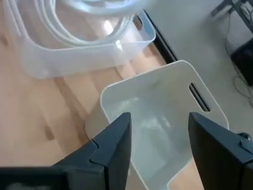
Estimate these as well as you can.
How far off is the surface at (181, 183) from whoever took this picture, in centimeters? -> 32.8 centimeters
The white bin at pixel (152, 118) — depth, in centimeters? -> 35.7 centimeters
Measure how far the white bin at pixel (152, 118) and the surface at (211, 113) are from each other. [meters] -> 0.100 meters
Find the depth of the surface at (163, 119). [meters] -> 0.365 meters
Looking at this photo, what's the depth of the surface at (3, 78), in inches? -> 10.8 inches
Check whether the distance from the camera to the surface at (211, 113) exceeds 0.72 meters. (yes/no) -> no
